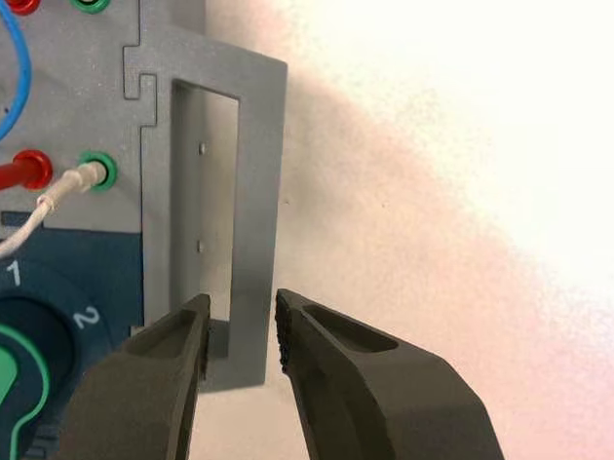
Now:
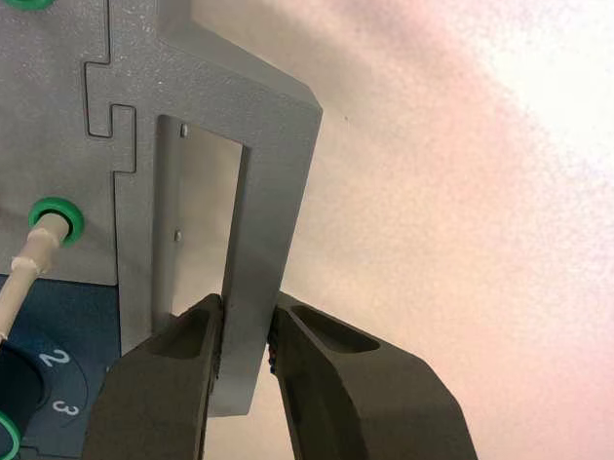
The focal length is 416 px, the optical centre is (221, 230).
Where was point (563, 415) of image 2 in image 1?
out of view
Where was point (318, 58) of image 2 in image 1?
[343, 160]
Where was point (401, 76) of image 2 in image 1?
[410, 172]
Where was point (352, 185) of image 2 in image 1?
[379, 262]
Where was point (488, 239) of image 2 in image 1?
[511, 315]
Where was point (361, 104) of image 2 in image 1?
[380, 194]
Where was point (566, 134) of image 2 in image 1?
[558, 218]
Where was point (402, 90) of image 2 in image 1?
[412, 183]
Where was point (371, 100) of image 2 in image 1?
[388, 191]
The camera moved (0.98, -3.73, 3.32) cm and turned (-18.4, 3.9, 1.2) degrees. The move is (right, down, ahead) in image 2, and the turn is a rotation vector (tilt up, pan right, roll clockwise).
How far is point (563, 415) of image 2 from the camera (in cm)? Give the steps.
Same point in image 1: out of view, so can't triangulate
Depth by eye ≈ 29.6 cm
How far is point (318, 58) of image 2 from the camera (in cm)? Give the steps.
Same point in image 1: (343, 160)
Lens distortion: small
With the camera's turn undone = (343, 160) rotated by (18.4, -3.9, -1.2) degrees = (322, 9)
Shift in y = 9 - 58 = -49 px
Pixels from centre = 9 - 230 = -221 px
Depth = (focal length * move down - pixels from centre * move ahead) / shift = (416 * (-3.73) - (-221) * 3.32) / (-49) = (-1551.68 - (-733.72)) / (-49) = -817.96 / (-49) = 16.7 cm
